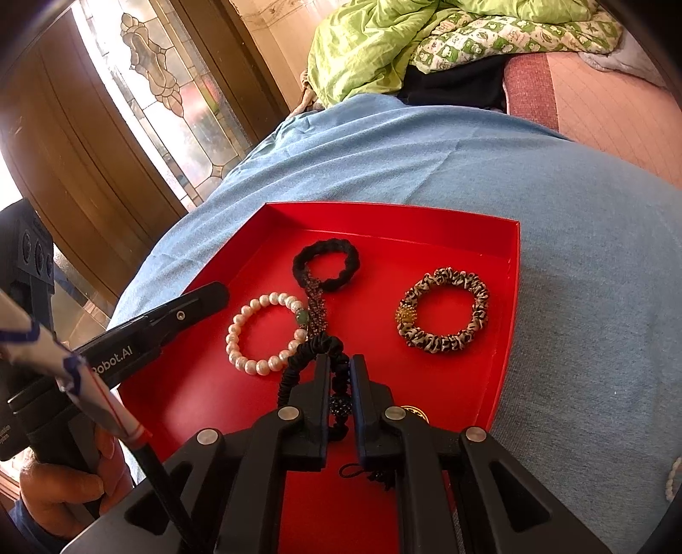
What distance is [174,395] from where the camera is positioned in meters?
0.175

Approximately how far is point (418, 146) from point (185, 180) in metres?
0.794

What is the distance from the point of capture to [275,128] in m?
0.914

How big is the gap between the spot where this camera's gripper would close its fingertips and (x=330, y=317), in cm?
5.3

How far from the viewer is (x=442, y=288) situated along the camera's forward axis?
162mm

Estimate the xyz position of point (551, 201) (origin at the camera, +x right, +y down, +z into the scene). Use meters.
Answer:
(0.212, -0.091, 0.180)

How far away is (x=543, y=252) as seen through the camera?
15.4 centimetres

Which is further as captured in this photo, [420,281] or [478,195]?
[478,195]

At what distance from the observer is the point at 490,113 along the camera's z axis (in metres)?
0.313

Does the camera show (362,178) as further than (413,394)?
Yes

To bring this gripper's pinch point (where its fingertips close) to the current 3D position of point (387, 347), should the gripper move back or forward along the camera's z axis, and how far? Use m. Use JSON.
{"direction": "forward", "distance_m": 0.021}

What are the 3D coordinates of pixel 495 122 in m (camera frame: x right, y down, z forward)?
(0.268, -0.291, 0.310)

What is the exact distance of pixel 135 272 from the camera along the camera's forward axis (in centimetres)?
68.9

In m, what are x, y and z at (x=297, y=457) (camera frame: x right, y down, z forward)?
(-0.012, 0.049, 0.066)

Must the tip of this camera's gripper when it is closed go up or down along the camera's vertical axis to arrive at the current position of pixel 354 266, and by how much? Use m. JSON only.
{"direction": "up", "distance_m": 0.057}

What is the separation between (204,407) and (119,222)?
2.633 ft

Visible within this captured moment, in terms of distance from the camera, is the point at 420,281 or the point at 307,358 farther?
the point at 420,281

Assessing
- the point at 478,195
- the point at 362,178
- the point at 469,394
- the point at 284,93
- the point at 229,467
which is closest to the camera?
the point at 229,467

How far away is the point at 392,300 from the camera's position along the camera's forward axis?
17.1cm

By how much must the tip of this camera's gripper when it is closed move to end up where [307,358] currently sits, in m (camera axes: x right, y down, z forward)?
(-0.017, -0.001, 0.010)

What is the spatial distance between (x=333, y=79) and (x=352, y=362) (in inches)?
24.42

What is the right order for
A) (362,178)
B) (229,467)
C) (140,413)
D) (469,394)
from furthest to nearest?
(362,178) → (140,413) → (469,394) → (229,467)

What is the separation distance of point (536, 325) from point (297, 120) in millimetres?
633

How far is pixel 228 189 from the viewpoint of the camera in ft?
1.273

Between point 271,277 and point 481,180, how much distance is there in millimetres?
241

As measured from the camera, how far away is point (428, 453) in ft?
0.197

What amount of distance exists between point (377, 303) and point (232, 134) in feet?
3.201
